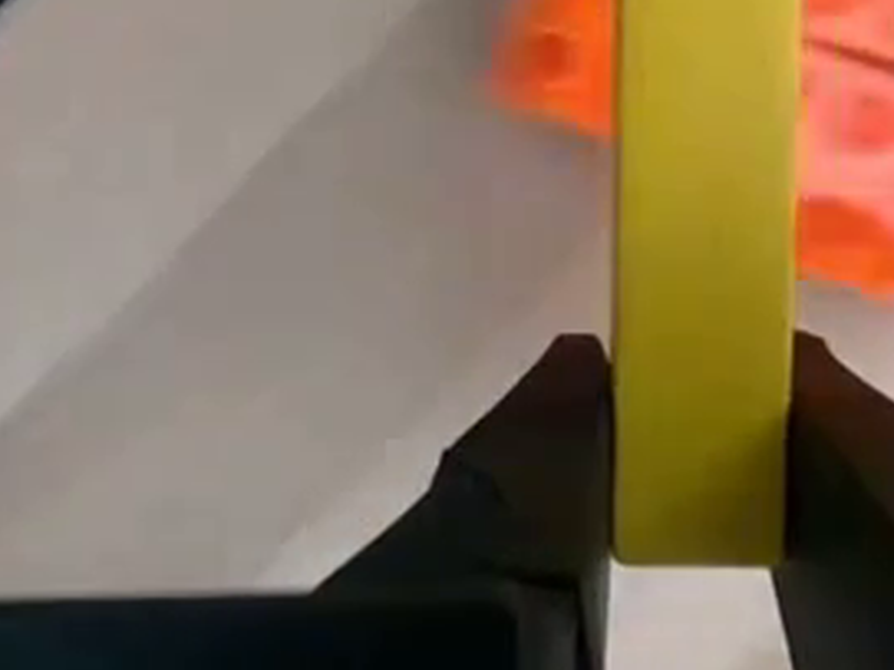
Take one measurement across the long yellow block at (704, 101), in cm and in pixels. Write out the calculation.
Real size ≈ 1.5 cm
Endpoints: (615, 99), (799, 104)
Size in pixels = √((799 - 615)² + (104 - 99)²) = 184 px
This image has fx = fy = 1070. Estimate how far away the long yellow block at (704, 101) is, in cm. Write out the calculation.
Depth = focal length × real size / size in pixels = 1070 × 1.5 / 184 = 8.7 cm
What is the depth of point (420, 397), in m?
0.170
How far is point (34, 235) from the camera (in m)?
0.164
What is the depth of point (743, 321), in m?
0.087
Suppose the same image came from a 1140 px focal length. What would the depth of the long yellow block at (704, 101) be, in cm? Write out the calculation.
Depth = focal length × real size / size in pixels = 1140 × 1.5 / 184 = 9.3 cm
